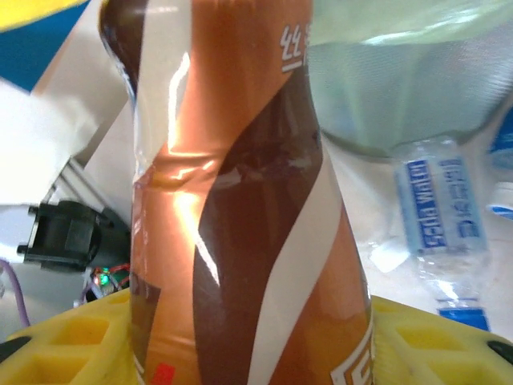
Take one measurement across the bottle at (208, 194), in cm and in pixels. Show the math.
Actual span ≈ 3.7 cm
Opposite edges: (133, 202), (336, 182)
Span in pixels = √((336 - 133)² + (202 - 182)²) = 204 px
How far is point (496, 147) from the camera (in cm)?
25.7
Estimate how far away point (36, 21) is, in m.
0.54
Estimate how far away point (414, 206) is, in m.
0.26
